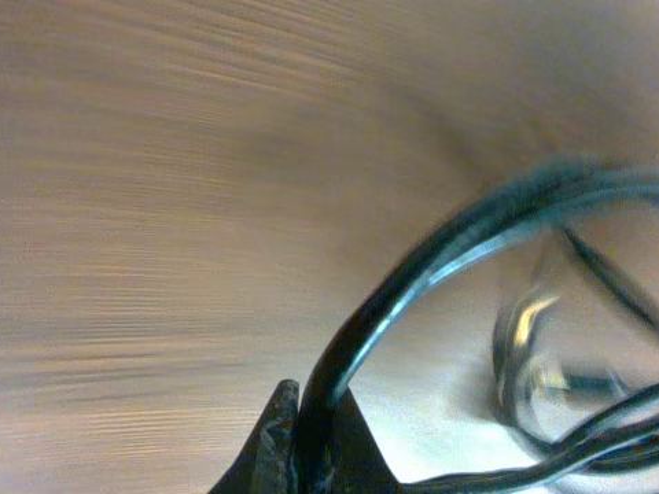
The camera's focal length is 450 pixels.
(1) Let me know the depth of the spot at 545,231.
Solution: 32 cm
(2) How much distance separates the camera from the spot at 132,416?
Solution: 23 cm
(3) Depth comparison between the spot at 139,176 and the spot at 316,459: which is farther?
Solution: the spot at 139,176
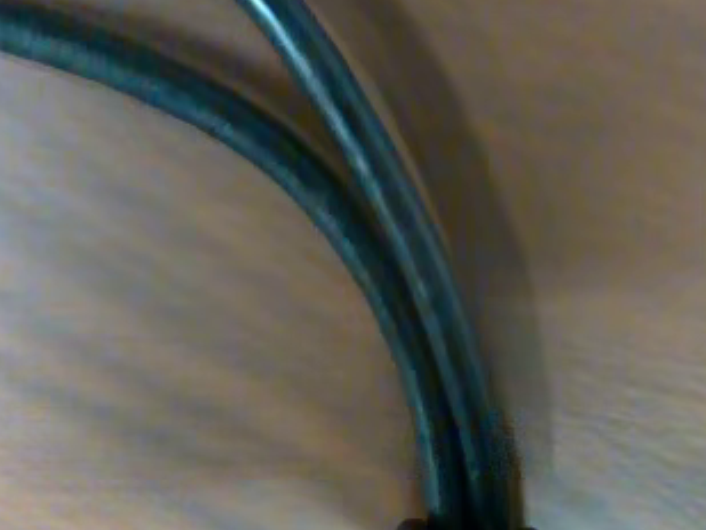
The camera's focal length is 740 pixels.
(4) Let me know the depth of the spot at 261,147.
Solution: 9 cm
(5) How much distance separates the camera from the spot at 588,183?
Solution: 9 cm
